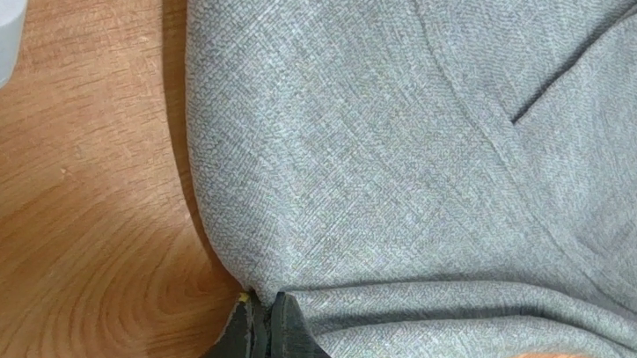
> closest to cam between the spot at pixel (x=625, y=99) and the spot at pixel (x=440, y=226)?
spot at pixel (x=440, y=226)
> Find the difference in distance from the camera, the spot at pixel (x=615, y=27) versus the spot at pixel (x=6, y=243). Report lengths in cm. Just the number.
9.6
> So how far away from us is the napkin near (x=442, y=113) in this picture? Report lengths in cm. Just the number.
17.1
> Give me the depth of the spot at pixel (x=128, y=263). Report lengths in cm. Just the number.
12.8
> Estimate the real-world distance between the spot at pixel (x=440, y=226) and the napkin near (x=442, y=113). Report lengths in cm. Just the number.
3.5
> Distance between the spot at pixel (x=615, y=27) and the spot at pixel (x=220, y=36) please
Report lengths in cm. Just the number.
14.9
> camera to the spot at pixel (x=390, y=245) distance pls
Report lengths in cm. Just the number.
16.9
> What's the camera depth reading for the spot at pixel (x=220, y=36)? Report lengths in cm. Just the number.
12.3
